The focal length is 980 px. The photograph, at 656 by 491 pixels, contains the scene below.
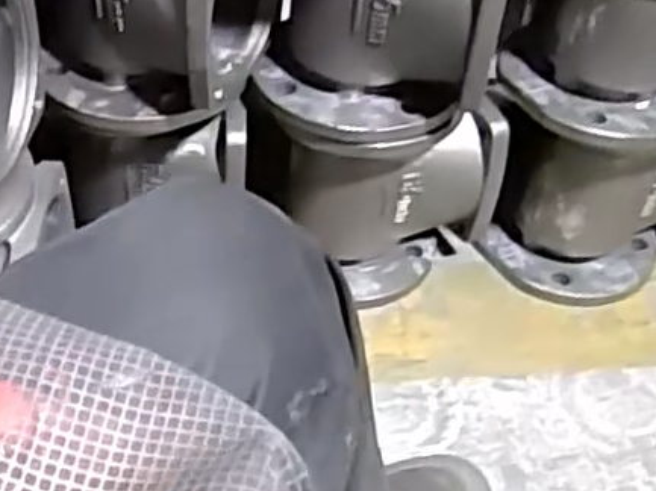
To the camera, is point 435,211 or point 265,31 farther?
point 435,211

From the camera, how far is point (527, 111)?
2.663 ft

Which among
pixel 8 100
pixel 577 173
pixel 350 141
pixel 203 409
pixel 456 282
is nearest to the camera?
pixel 203 409

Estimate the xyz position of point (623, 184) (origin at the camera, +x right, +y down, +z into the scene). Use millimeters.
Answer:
(254, -53, 863)

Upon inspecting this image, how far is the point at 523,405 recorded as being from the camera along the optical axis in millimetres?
848

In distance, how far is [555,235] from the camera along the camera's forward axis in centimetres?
92.5

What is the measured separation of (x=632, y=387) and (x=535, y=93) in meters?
0.271

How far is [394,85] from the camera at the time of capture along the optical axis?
2.523 feet

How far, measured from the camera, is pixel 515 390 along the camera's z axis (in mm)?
858

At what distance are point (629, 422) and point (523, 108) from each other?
0.912 ft

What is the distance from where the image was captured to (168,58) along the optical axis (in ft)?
2.357

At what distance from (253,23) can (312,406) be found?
1.729 feet

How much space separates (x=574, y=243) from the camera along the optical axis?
3.036 feet

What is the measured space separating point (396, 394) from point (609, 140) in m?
0.274

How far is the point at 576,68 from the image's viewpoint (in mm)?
788

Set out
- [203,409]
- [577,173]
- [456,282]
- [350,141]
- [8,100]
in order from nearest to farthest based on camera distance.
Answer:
[203,409] < [8,100] < [350,141] < [577,173] < [456,282]

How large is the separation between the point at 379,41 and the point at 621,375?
371mm

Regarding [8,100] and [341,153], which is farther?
[341,153]

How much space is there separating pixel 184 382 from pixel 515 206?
2.346 ft

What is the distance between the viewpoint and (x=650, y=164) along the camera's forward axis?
844 millimetres

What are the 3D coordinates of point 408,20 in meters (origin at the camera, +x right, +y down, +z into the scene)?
(0.059, -0.166, 0.725)

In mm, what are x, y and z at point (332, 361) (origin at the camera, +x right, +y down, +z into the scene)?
(1, 37, 317)
